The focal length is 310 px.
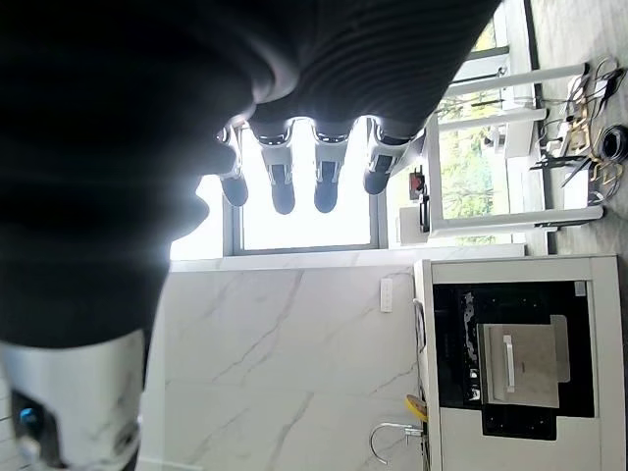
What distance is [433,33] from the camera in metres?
0.06

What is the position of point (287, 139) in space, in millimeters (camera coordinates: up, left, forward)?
(44, 5, 121)

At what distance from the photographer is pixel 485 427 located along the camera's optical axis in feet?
3.31

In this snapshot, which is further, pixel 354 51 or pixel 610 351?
pixel 610 351

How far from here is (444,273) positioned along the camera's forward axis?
4.281ft

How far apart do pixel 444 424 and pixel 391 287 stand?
0.73 metres

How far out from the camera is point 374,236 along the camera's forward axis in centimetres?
219.7

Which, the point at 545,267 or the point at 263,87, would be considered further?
the point at 545,267

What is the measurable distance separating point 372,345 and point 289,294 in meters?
0.59

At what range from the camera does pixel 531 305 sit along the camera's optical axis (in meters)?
1.07

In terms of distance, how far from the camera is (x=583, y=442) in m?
1.13

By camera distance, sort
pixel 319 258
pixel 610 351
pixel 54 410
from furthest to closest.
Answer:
pixel 319 258
pixel 610 351
pixel 54 410

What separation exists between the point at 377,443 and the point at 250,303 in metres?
1.11

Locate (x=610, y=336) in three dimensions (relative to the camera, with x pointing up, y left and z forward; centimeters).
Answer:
(-31.2, -114.9, 112.7)

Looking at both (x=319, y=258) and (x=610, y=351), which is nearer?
(x=610, y=351)

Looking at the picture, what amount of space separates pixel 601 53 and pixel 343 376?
188.4 cm

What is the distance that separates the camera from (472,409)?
48.82 inches

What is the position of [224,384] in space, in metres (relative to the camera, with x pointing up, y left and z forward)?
(-0.892, 0.507, 2.080)

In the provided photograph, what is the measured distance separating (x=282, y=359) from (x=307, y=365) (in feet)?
0.55

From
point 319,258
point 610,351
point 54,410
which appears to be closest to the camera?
point 54,410

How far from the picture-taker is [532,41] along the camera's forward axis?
5.453 feet

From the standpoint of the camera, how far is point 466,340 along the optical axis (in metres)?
1.26

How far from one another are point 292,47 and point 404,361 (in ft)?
6.33
